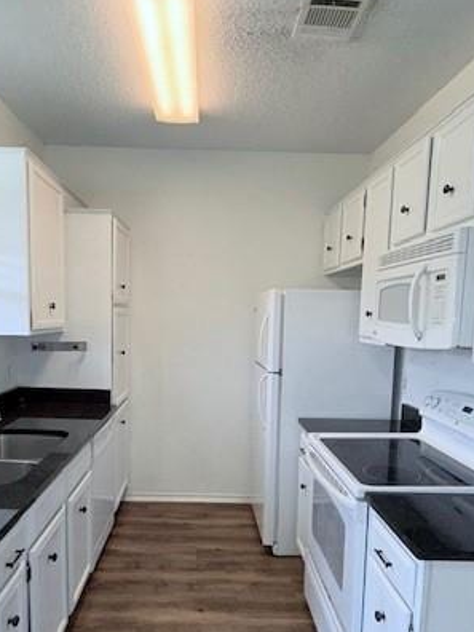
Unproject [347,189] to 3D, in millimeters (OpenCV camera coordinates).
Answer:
(829, -946, 3943)

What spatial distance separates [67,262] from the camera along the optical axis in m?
3.13

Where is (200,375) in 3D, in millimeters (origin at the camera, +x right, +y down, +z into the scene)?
(-296, 484, 3842)

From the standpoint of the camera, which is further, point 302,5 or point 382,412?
point 382,412

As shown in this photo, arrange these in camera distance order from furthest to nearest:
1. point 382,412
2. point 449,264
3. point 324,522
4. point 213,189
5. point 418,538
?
point 213,189
point 382,412
point 324,522
point 449,264
point 418,538

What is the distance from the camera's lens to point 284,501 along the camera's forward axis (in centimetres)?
304

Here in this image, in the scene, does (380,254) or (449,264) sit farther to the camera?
(380,254)

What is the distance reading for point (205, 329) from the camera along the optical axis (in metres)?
3.86

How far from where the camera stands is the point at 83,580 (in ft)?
7.60

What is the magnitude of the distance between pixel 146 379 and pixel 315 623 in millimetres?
2140

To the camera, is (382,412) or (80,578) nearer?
(80,578)

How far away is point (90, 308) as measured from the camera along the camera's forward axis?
3149mm

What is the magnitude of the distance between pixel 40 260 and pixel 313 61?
1.68 meters

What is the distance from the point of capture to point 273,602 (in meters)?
2.50

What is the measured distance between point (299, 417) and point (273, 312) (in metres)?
0.67

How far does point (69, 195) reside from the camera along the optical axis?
3.26 metres

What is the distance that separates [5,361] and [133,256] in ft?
4.20

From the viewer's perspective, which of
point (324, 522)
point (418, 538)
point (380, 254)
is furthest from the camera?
point (380, 254)

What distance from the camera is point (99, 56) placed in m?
2.46

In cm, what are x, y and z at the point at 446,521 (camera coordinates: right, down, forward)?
(65, 64, 151)

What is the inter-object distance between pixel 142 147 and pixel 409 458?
2.88m

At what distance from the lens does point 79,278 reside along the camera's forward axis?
10.3 feet

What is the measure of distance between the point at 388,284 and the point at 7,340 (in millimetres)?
2276
